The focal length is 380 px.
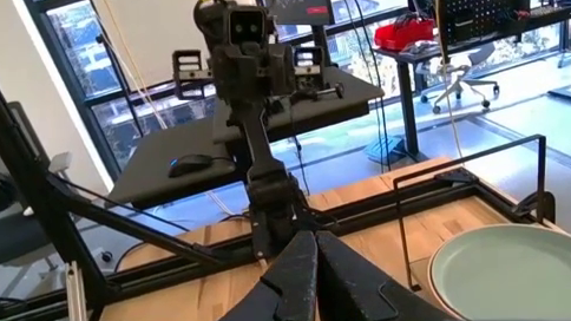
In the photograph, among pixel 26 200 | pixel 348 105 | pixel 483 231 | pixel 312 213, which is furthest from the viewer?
pixel 348 105

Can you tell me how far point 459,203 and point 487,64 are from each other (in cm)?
331.4

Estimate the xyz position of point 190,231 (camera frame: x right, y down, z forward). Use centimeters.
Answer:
(-20.9, 15.7, 83.3)

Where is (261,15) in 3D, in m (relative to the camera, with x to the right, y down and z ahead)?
(-0.030, -0.178, 0.482)

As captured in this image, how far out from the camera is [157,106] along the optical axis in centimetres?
310.8

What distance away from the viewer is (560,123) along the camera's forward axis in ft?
8.766

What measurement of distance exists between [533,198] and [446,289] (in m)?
0.263

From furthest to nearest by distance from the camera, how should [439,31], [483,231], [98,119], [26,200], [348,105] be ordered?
[98,119] → [439,31] → [348,105] → [26,200] → [483,231]

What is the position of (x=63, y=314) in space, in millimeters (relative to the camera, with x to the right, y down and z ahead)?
(-403, 279, 670)

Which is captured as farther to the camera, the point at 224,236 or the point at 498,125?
the point at 498,125

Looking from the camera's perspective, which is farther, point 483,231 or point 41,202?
point 41,202

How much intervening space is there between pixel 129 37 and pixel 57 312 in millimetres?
2550

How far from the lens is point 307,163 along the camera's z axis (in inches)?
119.59

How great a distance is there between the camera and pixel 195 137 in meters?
1.244

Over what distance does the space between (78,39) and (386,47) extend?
2422 millimetres

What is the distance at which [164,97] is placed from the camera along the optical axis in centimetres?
302.0

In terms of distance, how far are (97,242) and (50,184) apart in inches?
78.47

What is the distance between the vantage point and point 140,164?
1.148 metres

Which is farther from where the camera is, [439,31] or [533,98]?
[533,98]

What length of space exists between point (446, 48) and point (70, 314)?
209.9 cm

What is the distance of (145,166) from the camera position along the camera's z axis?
112.3 cm

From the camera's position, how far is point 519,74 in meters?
3.576

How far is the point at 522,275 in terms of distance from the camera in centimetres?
44.5
